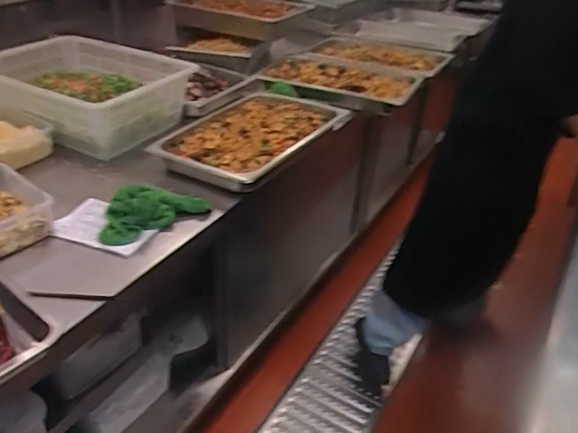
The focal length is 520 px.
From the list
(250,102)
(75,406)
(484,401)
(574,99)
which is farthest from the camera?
(484,401)

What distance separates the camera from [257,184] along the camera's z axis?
3.773 ft

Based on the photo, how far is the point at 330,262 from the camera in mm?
2077

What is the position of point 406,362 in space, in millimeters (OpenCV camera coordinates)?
(415, 516, 1858)

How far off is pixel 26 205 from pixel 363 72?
1093 millimetres

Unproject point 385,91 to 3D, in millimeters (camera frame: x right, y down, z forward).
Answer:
(307, -399, 1675)

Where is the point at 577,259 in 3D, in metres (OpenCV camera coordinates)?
(0.557, 0.083, 1.041)

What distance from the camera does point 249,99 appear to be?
1.500 m

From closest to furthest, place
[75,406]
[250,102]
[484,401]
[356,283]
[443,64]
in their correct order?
1. [75,406]
2. [250,102]
3. [484,401]
4. [443,64]
5. [356,283]

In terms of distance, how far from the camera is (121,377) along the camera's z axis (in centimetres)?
129.8

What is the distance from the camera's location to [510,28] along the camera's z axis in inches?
45.31

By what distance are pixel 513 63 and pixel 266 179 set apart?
593 mm

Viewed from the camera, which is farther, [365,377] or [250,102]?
[365,377]

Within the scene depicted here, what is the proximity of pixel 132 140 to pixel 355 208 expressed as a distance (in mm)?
1125

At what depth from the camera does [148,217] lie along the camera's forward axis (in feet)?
3.451

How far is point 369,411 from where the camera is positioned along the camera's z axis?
66.31 inches

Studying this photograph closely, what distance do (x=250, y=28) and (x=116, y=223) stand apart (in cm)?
108.8

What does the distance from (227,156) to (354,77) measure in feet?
2.063

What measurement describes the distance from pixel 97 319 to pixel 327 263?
4.087 feet

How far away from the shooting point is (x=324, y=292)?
210.3 centimetres

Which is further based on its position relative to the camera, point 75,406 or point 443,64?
point 443,64

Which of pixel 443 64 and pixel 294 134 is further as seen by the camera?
pixel 443 64

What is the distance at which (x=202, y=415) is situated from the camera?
143.5cm
